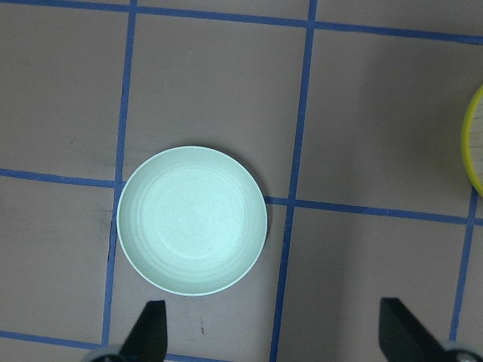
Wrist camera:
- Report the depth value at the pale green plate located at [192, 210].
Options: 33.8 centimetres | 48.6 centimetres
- 48.6 centimetres
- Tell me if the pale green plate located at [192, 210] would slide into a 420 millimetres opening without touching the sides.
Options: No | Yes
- Yes
